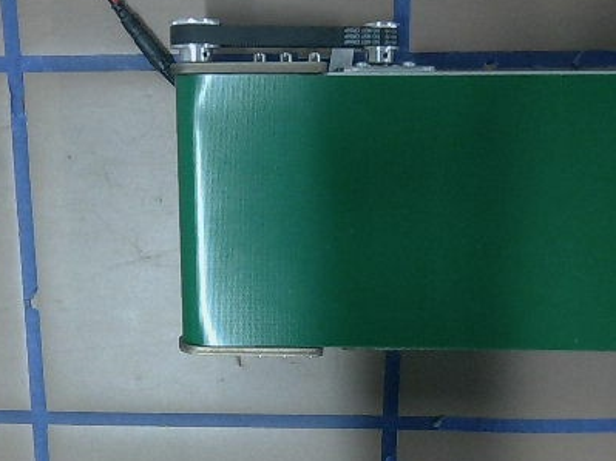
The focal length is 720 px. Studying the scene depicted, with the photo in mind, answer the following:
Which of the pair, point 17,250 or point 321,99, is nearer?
point 321,99

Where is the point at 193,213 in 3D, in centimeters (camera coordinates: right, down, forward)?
(-6.1, -0.9, 38.1)

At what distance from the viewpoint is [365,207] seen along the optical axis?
38.3cm

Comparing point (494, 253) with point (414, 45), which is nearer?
point (494, 253)

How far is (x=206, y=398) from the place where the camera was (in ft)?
1.576

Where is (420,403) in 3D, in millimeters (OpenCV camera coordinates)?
(75, 116, 485)

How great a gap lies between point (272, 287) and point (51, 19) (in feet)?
0.701

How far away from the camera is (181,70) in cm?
36.8

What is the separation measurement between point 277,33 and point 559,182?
16.6 centimetres

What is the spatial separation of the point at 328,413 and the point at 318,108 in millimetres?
218

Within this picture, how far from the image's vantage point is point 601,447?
1.621 ft

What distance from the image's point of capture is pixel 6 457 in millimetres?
486

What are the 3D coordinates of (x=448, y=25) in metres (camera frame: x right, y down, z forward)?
(0.083, -0.122, 0.435)

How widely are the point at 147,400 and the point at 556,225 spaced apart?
0.283 m

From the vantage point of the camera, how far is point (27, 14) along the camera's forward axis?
0.426m

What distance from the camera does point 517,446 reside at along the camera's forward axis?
0.493 m

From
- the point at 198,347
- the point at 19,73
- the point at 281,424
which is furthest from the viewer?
the point at 281,424

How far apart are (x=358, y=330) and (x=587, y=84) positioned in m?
0.173

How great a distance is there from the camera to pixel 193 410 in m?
0.482

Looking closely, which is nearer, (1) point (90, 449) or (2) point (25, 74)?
(2) point (25, 74)

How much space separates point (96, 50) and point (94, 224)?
0.109 m

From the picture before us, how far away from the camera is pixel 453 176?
38.1 centimetres

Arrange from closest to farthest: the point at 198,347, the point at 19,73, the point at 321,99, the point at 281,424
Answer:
the point at 321,99, the point at 198,347, the point at 19,73, the point at 281,424
